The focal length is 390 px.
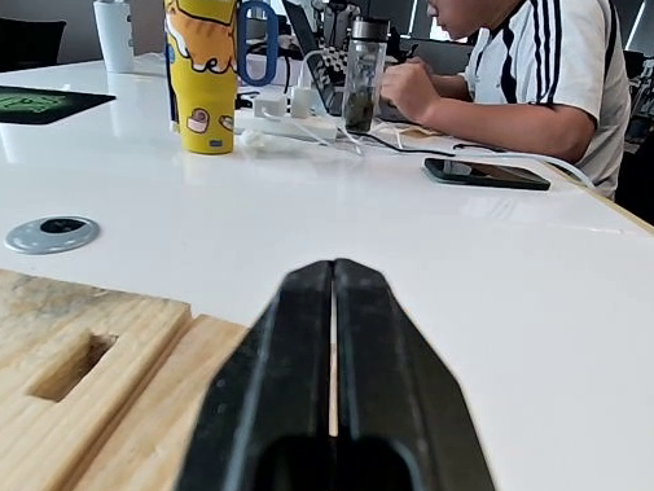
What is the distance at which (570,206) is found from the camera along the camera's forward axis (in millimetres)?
474

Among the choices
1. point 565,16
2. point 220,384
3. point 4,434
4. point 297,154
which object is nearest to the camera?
point 220,384

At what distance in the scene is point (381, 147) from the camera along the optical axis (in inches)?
25.36

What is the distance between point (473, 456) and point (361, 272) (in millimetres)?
40

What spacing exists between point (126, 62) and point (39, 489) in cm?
116.0

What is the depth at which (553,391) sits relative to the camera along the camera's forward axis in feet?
0.677

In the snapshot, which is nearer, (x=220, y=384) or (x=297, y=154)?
(x=220, y=384)

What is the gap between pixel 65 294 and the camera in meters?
0.189

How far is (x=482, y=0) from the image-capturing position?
84.0 cm

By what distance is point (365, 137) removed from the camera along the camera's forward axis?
0.677 m

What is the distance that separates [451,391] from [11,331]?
18.6 centimetres

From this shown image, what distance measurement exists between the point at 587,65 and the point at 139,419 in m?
0.879

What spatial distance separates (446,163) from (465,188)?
2.44 inches

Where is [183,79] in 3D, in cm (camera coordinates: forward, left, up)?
(46.2, 16.7, 19.3)

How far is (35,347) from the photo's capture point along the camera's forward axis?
15.7 centimetres

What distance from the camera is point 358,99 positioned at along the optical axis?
688 millimetres

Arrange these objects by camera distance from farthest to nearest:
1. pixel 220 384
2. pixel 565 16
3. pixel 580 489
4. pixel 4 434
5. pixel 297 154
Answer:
1. pixel 565 16
2. pixel 297 154
3. pixel 580 489
4. pixel 4 434
5. pixel 220 384

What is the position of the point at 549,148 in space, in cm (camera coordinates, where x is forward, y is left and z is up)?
(71.8, -40.0, 17.4)

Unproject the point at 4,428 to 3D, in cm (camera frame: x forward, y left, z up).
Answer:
(12.3, 10.4, -5.9)

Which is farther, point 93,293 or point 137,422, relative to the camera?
point 93,293

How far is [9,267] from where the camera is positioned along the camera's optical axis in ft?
0.825

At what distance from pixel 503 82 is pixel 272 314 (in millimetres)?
960
